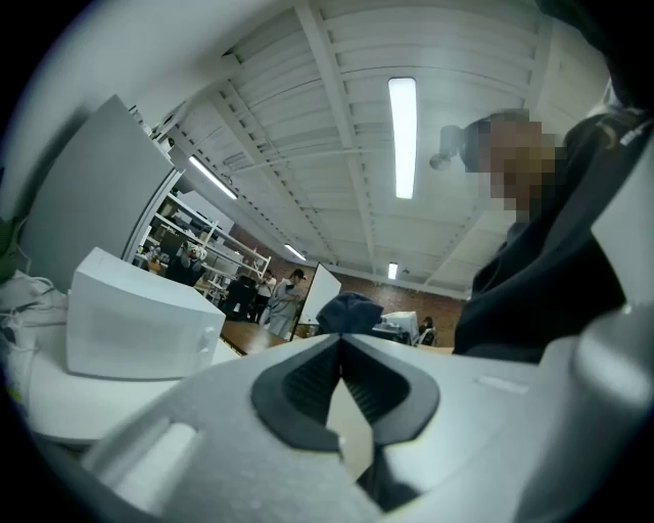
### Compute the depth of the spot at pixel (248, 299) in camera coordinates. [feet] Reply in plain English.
8.6 feet.

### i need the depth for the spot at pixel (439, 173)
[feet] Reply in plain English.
Approximately 4.7 feet.

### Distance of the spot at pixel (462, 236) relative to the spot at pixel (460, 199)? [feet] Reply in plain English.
My estimate is 2.3 feet.

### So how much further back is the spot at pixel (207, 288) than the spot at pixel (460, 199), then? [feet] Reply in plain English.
1.4 feet more distance.

